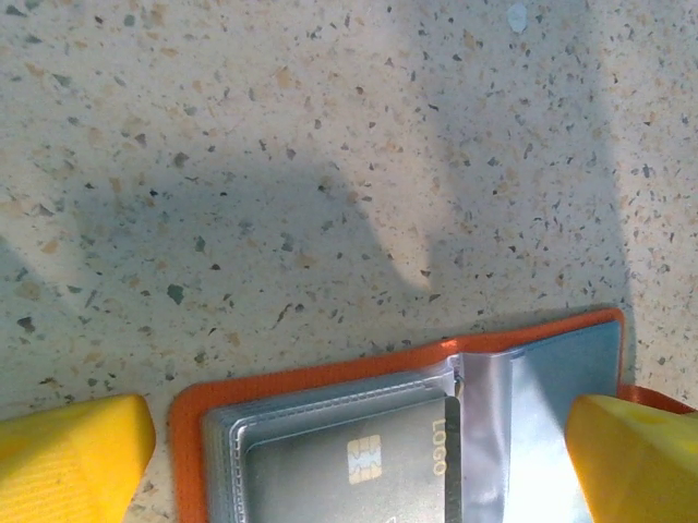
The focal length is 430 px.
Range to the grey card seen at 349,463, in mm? 99 millimetres
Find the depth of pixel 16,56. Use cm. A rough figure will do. 8 centimetres
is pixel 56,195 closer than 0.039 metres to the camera No
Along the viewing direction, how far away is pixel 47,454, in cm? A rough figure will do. 6 centimetres
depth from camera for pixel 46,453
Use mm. 65 millimetres
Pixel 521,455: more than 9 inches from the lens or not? No
